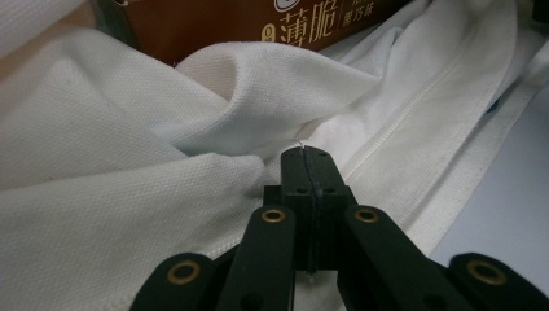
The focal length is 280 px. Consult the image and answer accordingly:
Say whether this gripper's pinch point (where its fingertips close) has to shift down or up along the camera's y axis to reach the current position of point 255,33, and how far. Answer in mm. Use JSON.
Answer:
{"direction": "up", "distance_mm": 61}

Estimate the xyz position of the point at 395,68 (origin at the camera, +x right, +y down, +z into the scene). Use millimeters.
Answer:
(59, -43, 137)

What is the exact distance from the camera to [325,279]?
80 mm

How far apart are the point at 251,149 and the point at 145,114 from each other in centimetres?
3.7

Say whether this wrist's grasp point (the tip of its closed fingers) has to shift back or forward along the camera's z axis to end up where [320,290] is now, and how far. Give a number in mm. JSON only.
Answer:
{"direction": "back", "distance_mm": 34}

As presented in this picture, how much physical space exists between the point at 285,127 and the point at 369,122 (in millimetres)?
46

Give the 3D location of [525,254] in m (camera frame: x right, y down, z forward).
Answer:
(0.094, 0.037, 0.105)

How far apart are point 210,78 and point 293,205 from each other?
0.158 ft

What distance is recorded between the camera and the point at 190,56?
0.334ft

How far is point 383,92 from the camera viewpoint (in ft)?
0.433

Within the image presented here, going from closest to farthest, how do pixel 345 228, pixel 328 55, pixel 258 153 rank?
pixel 345 228 → pixel 258 153 → pixel 328 55

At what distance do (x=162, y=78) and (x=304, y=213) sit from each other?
0.188 feet

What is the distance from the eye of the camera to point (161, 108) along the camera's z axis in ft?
0.276

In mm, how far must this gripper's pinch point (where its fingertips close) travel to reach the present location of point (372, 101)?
50

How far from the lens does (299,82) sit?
0.317ft

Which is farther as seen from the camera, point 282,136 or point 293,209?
point 282,136

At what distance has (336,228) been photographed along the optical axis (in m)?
0.075

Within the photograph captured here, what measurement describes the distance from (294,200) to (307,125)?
0.047 m

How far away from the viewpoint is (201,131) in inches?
3.38

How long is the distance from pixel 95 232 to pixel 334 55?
142mm

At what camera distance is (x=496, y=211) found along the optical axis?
0.117m

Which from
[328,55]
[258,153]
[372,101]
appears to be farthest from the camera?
[328,55]

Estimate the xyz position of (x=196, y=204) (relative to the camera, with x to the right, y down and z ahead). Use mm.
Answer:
(-23, 14, 81)

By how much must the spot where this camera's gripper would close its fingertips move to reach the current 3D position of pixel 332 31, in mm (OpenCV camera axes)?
(21, -74, 37)

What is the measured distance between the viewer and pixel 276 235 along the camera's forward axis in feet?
0.207

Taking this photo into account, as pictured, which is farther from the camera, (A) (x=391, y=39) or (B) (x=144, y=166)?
(A) (x=391, y=39)

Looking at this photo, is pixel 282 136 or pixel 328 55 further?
pixel 328 55
